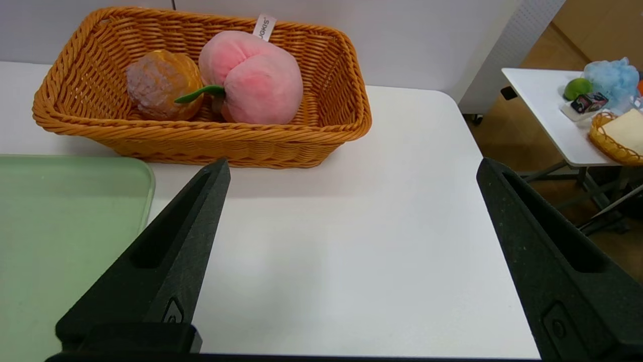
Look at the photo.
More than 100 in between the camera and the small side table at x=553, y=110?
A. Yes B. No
B
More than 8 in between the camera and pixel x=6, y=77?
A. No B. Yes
B
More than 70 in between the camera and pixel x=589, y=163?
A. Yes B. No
B
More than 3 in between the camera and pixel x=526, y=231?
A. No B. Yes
B
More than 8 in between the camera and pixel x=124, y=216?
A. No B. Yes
B
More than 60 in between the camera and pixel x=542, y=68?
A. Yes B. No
A
